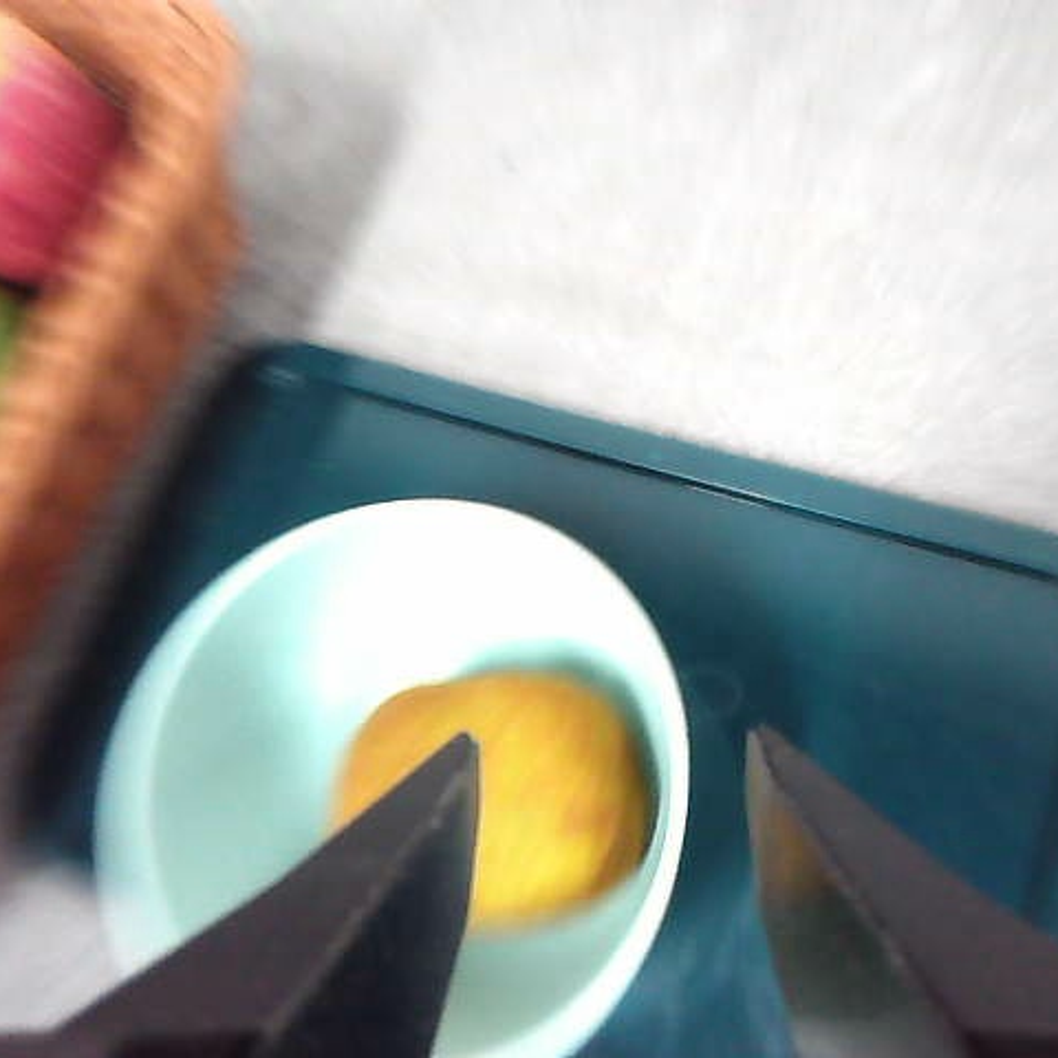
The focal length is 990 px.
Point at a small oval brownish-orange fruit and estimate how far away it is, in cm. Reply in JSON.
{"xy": [512, 799], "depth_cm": 20.4}
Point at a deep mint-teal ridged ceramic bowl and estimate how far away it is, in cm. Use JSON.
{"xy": [250, 750], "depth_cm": 23.3}
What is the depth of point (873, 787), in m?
0.234
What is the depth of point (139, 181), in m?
0.257
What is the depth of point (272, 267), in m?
0.320
